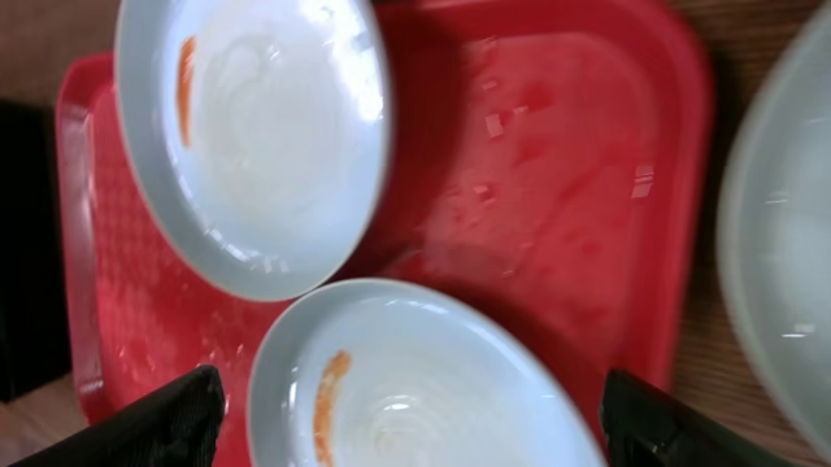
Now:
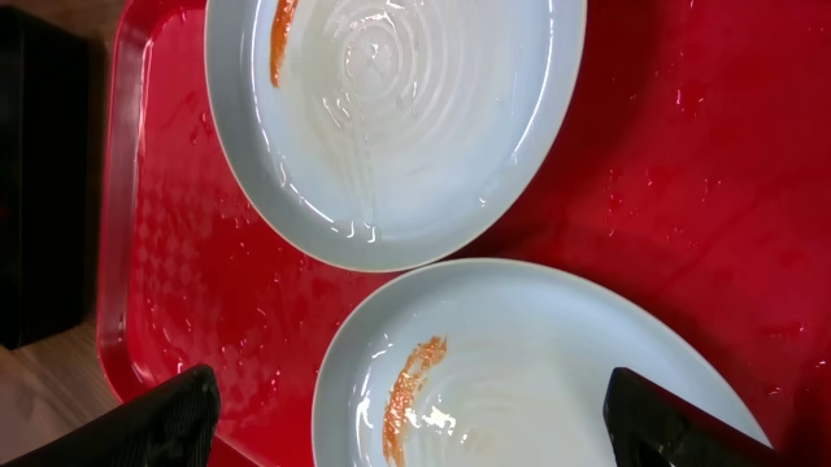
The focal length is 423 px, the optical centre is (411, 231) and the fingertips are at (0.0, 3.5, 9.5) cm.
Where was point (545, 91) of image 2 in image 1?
[376, 132]
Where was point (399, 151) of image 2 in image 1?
[289, 192]
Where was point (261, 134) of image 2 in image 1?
[182, 189]
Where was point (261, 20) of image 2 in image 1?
[167, 92]
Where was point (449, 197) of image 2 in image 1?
[332, 228]
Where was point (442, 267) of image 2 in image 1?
[331, 290]
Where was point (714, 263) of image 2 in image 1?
[538, 263]
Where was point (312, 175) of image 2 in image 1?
[228, 221]
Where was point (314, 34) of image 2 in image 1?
[208, 97]
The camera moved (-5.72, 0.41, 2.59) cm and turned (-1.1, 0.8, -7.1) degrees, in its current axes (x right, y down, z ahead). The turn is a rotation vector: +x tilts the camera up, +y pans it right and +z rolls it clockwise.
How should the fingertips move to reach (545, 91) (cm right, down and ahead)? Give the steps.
Match in image 1: (376, 132)
Lens distortion: small
Without the rotation = (376, 132) rotated by (1.1, -0.8, 7.1) degrees = (383, 119)
Disparity in x = 383 - 545 = -162 px
Pixels from centre = 383 - 411 = -28 px
Depth = (focal length * move right - pixels from centre * move ahead) / disparity = (423 * (-5.72) - (-28) * 2.59) / (-162) = (-2419.56 - (-72.52)) / (-162) = -2347.04 / (-162) = 14.5 cm
Right of the camera = (x - centre x) * depth / focal length = (545 - 411) * 14.5 / 423 = 4.6 cm
Down from the camera = (y - centre y) * depth / focal length = (91 - 231) * 14.5 / 423 = -4.8 cm
Offset = (right, down, depth) - fingertips = (4.6, -4.8, 14.5) - (0.0, 3.5, 9.5) = (4.6, -8.3, 5.0) cm
Would the fingertips close on that exact spot? no
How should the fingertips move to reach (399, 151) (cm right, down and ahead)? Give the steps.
Match in image 1: (289, 192)
Lens distortion: small
Without the rotation = (289, 192) rotated by (1.1, -0.8, 7.1) degrees = (289, 168)
Disparity in x = 289 - 399 = -110 px
Pixels from centre = 289 - 411 = -122 px
Depth = (focal length * move right - pixels from centre * move ahead) / disparity = (423 * (-5.72) - (-122) * 2.59) / (-110) = (-2419.56 - (-315.98)) / (-110) = -2103.58 / (-110) = 19.1 cm
Right of the camera = (x - centre x) * depth / focal length = (399 - 411) * 19.1 / 423 = -0.5 cm
Down from the camera = (y - centre y) * depth / focal length = (151 - 231) * 19.1 / 423 = -3.6 cm
Offset = (right, down, depth) - fingertips = (-0.5, -3.6, 19.1) - (0.0, 3.5, 9.5) = (-0.5, -7.1, 9.6) cm
Would the fingertips close on that exact spot? no
